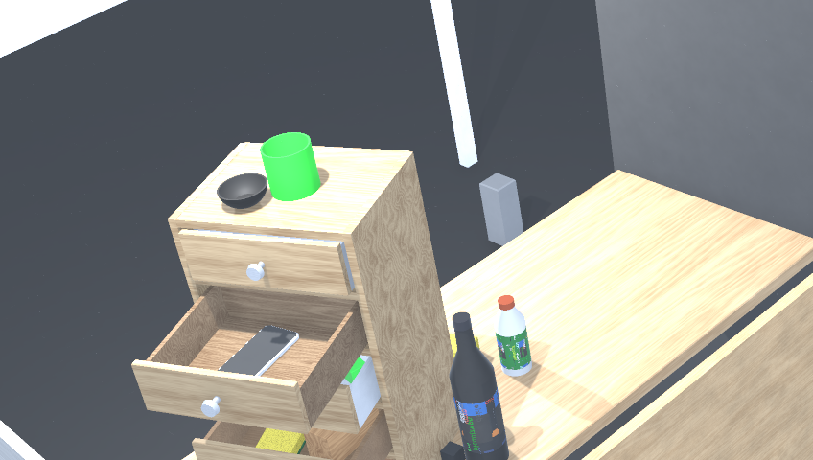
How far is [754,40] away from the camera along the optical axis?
262.8 centimetres

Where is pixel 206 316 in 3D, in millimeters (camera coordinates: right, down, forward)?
(-323, 140, 2209)

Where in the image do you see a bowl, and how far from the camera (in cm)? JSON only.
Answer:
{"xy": [243, 190], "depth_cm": 216.4}

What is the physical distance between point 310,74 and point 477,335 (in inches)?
130.09

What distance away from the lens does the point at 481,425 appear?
2.295 m

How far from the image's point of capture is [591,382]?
249.7 cm

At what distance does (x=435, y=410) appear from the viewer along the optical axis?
2.350m

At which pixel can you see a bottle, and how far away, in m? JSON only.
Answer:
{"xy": [476, 397], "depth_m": 2.262}

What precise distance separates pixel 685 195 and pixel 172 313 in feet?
6.659

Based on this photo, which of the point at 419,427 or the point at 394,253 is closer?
the point at 394,253

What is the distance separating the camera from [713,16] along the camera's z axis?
2677 millimetres

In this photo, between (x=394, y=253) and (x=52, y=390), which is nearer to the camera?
(x=394, y=253)

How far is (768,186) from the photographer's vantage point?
2.783 metres

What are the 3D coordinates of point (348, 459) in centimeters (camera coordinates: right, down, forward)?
(-9.5, 37.7, 224.4)

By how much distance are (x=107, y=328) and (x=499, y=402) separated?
240.6cm

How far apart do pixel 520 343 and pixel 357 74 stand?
132.23 inches

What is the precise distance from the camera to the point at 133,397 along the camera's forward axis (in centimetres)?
408.9

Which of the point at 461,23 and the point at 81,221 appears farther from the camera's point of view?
the point at 461,23

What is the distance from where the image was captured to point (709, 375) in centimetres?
213.0
